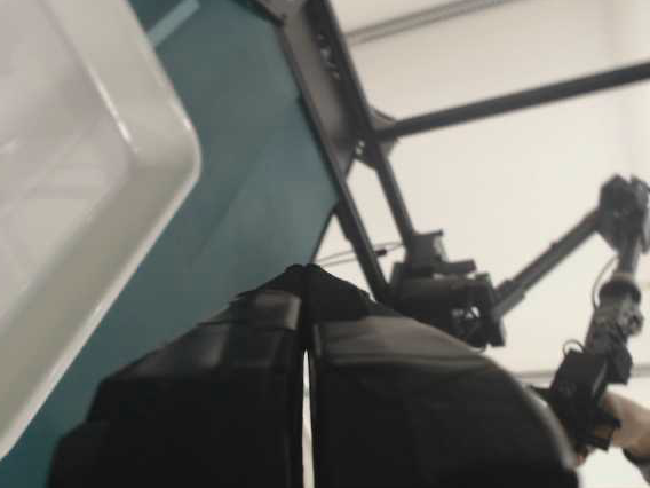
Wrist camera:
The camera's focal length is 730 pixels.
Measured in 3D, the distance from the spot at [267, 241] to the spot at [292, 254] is 5.1 centimeters.
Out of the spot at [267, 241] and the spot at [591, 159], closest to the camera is the spot at [267, 241].
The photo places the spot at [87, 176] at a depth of 44.3 centimeters.
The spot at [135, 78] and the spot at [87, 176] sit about 7.4 centimeters from each other.
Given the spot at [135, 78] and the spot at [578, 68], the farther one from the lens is the spot at [578, 68].
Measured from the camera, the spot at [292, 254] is 69.2 centimeters away.
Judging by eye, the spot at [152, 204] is 45.7 centimeters from the camera.
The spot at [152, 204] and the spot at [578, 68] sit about 113.1 centimeters from each other.
